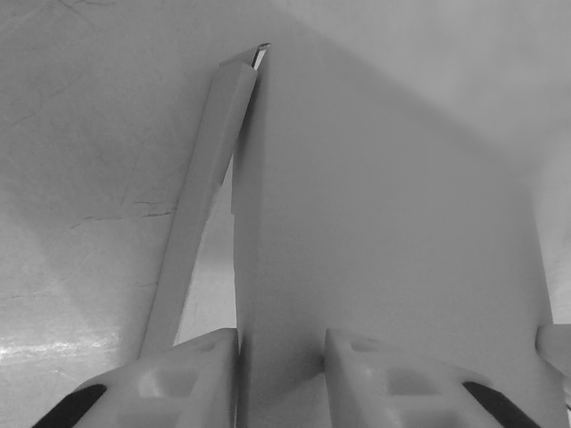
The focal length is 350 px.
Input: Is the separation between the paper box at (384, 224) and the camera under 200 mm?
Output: Yep.
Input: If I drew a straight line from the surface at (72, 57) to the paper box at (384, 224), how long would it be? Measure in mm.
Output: 107
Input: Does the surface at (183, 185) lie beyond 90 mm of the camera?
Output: Yep.
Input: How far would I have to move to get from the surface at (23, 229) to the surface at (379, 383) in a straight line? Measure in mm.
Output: 108
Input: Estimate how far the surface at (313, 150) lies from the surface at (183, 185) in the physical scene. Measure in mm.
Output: 48
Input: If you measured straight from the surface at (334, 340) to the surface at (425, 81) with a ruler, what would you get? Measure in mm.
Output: 149
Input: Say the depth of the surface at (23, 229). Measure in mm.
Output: 105
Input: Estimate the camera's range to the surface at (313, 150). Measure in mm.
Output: 103
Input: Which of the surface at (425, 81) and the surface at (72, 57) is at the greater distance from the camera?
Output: surface at (425, 81)
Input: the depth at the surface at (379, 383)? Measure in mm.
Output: 70
